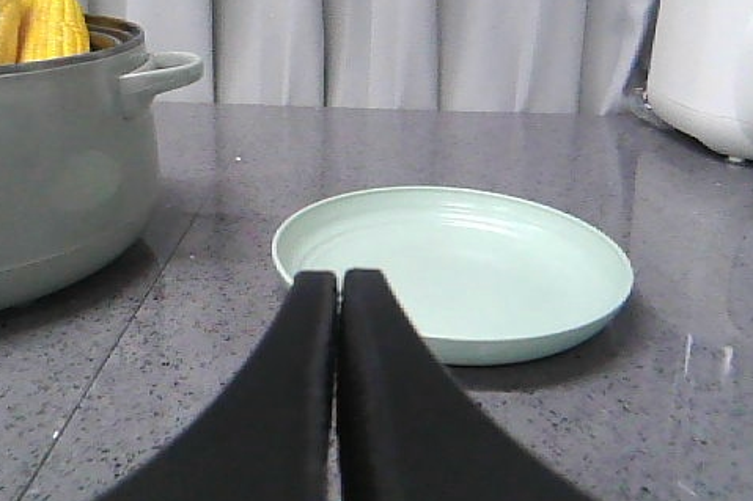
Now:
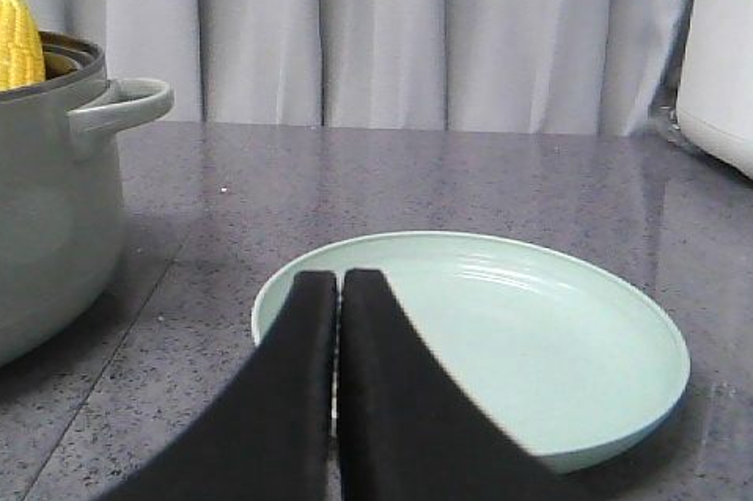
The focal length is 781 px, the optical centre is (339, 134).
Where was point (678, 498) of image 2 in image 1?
[619, 381]
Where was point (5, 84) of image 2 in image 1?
[60, 55]
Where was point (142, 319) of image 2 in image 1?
[176, 257]
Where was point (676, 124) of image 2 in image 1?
[648, 104]
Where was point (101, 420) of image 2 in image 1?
[149, 328]
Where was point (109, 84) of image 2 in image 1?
[147, 56]
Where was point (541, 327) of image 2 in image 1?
[515, 261]
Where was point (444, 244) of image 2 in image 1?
[433, 197]
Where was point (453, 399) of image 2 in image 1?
on the gripper
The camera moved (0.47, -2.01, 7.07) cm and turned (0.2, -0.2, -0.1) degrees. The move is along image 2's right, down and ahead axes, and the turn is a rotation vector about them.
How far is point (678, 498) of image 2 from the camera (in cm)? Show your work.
Match in image 1: (619, 381)
Lens distortion: small
Without the rotation = (619, 381) rotated by (-0.2, 0.2, 0.1) degrees = (622, 385)
Shift in y = 385 - 498 = -113 px
Pixels from centre = 385 - 134 = 251 px
Depth = (focal length * move down - pixels from centre * move ahead) / shift = (781 * (-2.01) - 251 * 7.07) / (-113) = (-1569.81 - 1774.57) / (-113) = -3344.38 / (-113) = 29.6 cm
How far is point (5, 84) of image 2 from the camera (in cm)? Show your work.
Match in image 1: (60, 55)
Lens distortion: small
Without the rotation = (60, 55) rotated by (-0.2, 0.2, 0.1) degrees = (63, 57)
Shift in x = 63 - 5 = 58 px
Pixels from centre = 63 - 339 = -276 px
Depth = (focal length * move right - pixels from centre * move ahead) / shift = (781 * 0.47 - (-276) * 7.07) / 58 = (367.07 - (-1951.32)) / 58 = 2318.39 / 58 = 40.0 cm
